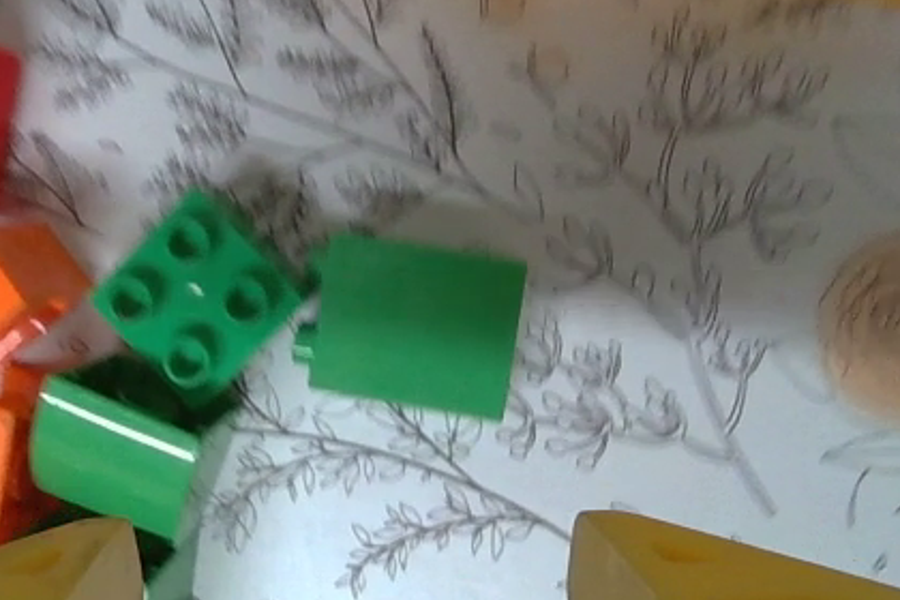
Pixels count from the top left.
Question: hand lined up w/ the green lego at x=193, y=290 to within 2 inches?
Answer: yes

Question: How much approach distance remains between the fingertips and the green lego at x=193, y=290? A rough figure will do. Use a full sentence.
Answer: The approach-axis offset between the TCP and the green lego at x=193, y=290 is 7 centimeters.

